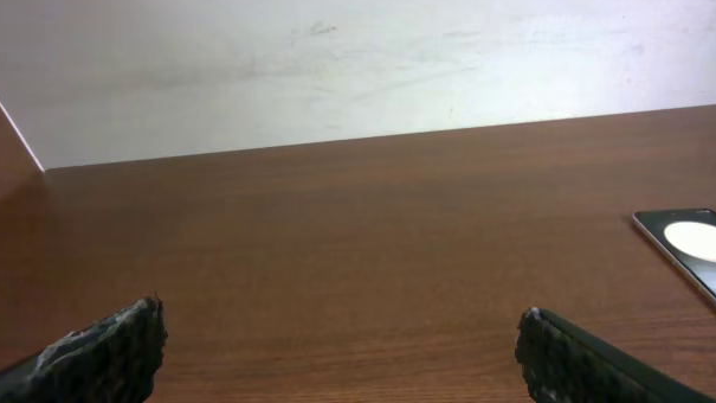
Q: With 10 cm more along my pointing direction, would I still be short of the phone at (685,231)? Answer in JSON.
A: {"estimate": true}
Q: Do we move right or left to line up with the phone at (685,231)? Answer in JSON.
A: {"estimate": "right"}
